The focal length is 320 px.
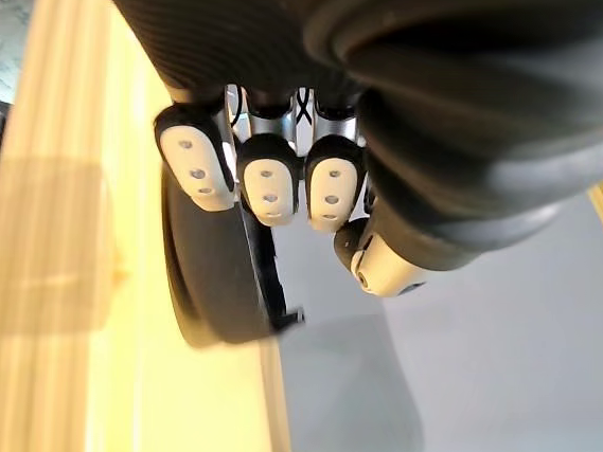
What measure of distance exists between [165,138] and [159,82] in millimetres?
116

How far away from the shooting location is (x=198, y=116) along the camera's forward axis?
9.6 centimetres

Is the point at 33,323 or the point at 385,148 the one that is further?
the point at 33,323

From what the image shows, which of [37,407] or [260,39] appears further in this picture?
[37,407]

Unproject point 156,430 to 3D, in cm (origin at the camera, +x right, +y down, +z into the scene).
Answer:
(-6.0, 8.4, 13.0)

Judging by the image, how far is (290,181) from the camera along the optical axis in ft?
0.395

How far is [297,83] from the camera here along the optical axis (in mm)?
83

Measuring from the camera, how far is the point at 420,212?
6.3 cm

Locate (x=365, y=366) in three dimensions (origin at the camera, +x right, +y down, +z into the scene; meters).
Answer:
(0.154, 0.342, 0.754)

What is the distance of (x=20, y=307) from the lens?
0.357ft

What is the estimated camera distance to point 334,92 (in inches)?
3.48

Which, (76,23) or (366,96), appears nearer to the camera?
(366,96)

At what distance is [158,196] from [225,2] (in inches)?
5.17

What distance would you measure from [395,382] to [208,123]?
790 millimetres

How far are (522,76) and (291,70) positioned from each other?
0.166 ft

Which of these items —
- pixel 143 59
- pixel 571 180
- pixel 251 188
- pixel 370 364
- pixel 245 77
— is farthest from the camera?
pixel 370 364

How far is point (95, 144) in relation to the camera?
13.3cm

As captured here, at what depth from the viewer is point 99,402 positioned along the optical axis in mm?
99

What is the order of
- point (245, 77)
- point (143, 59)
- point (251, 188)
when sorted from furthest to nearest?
point (143, 59)
point (251, 188)
point (245, 77)

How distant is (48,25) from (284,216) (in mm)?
147

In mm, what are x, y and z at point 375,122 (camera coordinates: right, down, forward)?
(14, -20, 62)

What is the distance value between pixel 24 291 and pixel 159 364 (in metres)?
0.059

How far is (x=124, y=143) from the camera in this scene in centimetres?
14.7
